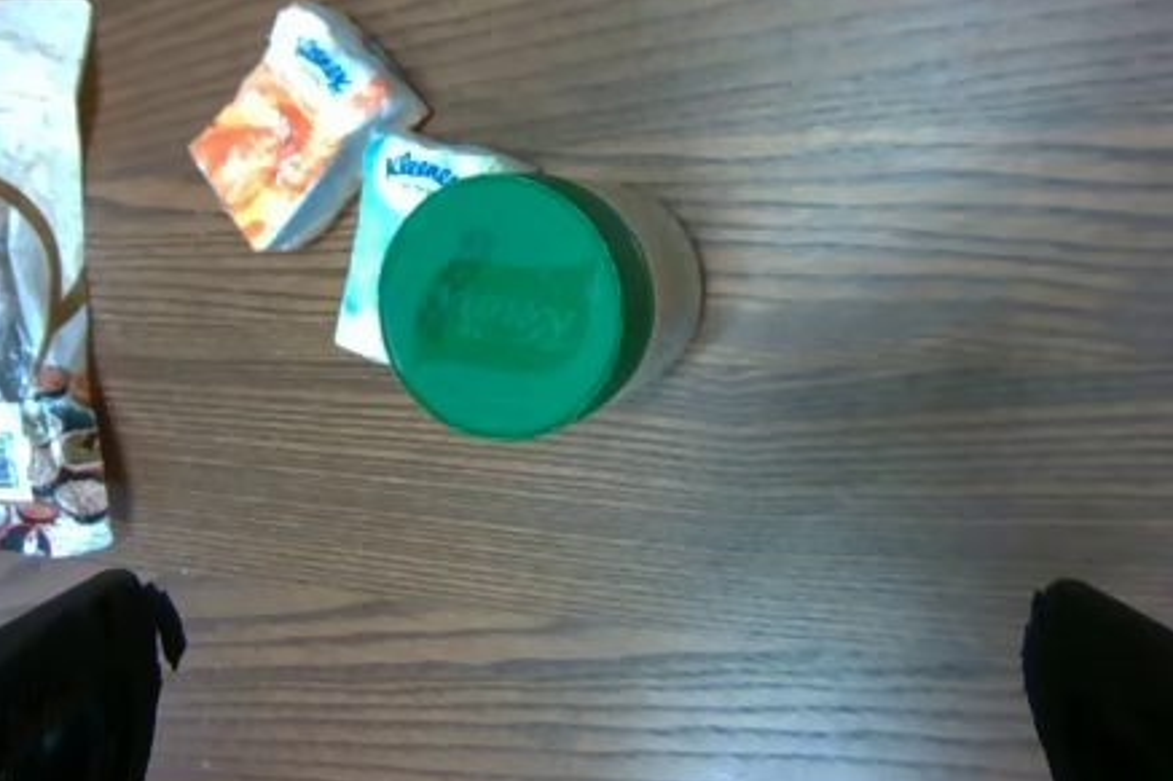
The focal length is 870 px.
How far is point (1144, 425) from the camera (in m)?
0.241
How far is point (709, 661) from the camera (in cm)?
28.7
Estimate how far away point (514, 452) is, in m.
0.304
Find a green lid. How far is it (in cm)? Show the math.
Pixel: (516, 275)
Edges: (379, 307), (650, 307)
Apparent size = 650 − 379 = 271 px
Real size ≈ 6.9 cm
Depth = focal length × real size / apparent size = 870 × 6.9 / 271 = 22.2 cm
